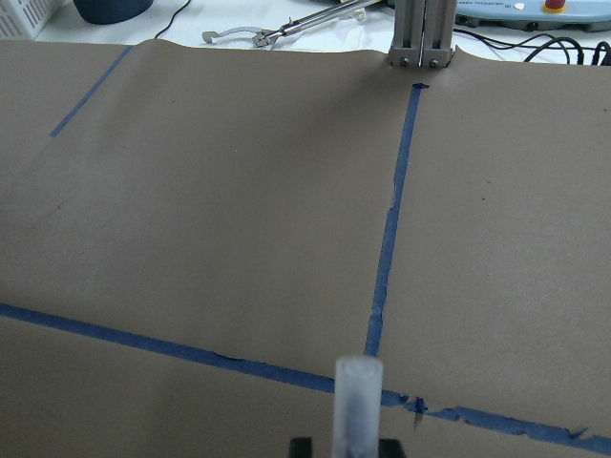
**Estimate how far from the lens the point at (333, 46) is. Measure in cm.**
73.8 cm

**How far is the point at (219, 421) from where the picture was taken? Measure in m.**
0.294 m

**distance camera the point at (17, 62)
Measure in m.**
0.626 m

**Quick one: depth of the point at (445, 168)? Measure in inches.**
16.2 in

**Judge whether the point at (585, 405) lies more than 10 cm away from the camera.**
yes

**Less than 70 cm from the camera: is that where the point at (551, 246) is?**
yes

